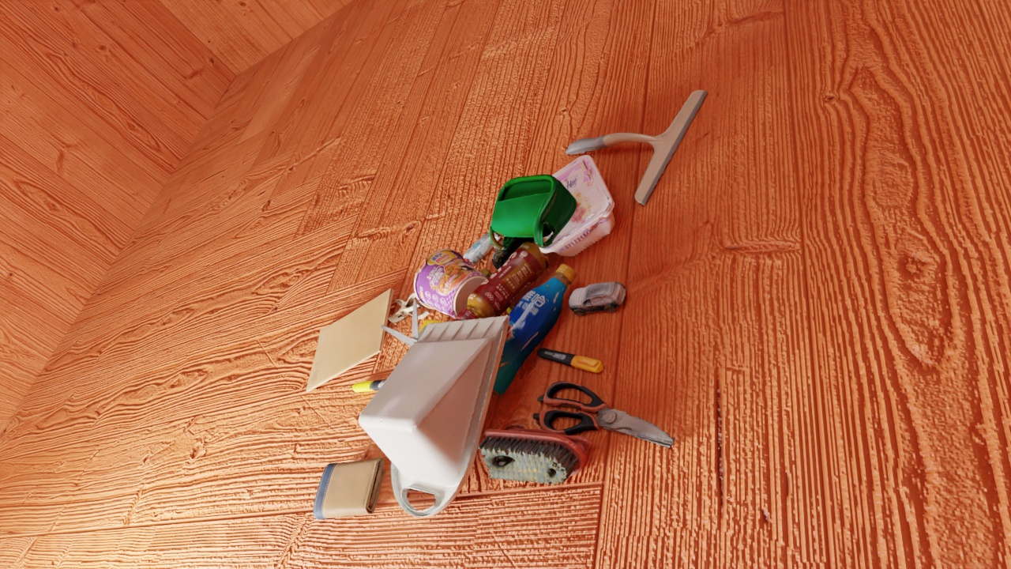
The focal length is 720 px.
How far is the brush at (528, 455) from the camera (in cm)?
92.6
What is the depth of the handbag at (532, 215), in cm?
114.3
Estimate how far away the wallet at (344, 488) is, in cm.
111.9
